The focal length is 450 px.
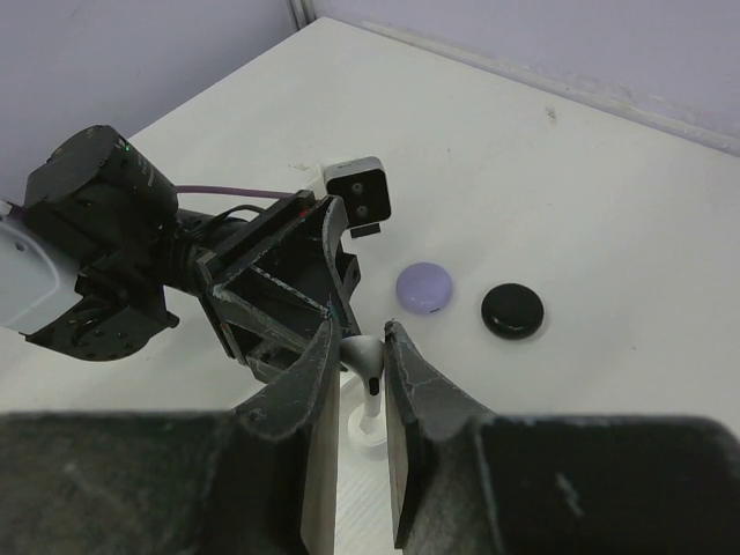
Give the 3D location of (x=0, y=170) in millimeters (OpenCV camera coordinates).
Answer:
(-489, -143, 591)

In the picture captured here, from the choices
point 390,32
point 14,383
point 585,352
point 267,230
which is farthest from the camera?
point 390,32

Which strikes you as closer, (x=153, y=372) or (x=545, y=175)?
(x=153, y=372)

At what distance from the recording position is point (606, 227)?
0.411m

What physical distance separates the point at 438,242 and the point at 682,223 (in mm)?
216

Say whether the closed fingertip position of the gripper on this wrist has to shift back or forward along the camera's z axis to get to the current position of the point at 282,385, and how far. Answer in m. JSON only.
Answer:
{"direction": "back", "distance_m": 0.058}

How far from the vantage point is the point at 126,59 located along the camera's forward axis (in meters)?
0.628

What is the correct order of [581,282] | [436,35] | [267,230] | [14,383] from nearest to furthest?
[267,230] < [581,282] < [14,383] < [436,35]

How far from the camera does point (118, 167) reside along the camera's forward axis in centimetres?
23.9

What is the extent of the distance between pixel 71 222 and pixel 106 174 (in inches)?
1.35

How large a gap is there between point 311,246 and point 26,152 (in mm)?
574

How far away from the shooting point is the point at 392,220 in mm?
460

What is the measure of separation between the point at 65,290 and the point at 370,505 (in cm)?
23.8

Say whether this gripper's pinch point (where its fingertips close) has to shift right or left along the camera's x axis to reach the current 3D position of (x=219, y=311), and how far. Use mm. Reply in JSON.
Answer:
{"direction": "left", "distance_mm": 74}

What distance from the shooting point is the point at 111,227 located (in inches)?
9.81

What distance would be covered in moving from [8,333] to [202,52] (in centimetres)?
48.3

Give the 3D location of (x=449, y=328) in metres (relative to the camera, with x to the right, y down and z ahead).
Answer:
(0.066, 0.042, 0.378)

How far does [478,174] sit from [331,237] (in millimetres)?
277

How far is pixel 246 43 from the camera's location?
733 mm

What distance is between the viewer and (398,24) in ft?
2.122

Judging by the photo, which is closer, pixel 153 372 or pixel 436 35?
pixel 153 372

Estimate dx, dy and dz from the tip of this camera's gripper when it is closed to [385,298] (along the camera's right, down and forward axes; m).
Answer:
(0.016, 0.001, 0.258)

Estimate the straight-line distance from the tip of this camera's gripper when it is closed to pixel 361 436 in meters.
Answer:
0.062

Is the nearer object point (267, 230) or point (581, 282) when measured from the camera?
point (267, 230)

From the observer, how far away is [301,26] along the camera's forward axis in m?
0.769

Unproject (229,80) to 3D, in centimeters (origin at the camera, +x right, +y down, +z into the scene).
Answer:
(-21.2, -30.0, 67.8)

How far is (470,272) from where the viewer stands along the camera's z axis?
408 millimetres
